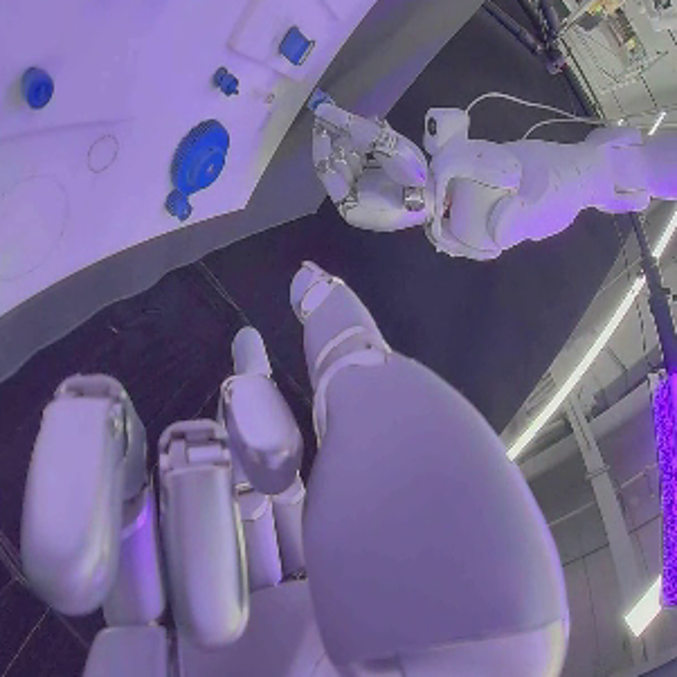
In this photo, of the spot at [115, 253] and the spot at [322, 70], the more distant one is the spot at [322, 70].
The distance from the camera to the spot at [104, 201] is 0.180 m.
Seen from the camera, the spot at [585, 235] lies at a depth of 1.087 m.
